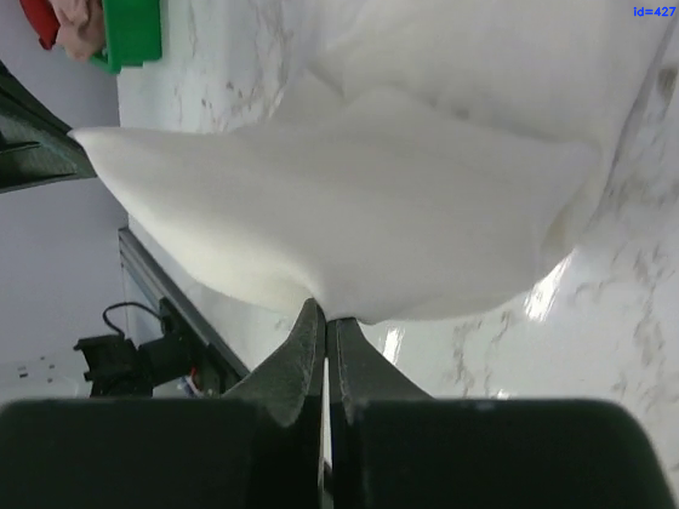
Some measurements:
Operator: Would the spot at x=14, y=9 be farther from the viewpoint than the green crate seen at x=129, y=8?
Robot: Yes.
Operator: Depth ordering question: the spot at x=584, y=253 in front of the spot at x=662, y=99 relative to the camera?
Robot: No.
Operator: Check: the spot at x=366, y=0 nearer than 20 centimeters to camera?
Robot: No.
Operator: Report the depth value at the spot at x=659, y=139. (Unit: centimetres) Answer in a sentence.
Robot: The spot at x=659, y=139 appears at a camera distance of 19.0 centimeters.
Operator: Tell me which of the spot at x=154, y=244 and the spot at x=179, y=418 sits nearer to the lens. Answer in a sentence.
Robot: In the depth comparison of the spot at x=154, y=244 and the spot at x=179, y=418, the closer one is the spot at x=179, y=418.
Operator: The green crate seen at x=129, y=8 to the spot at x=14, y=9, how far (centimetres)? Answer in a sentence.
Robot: Taking depth into account, the green crate seen at x=129, y=8 and the spot at x=14, y=9 are 25.5 centimeters apart.
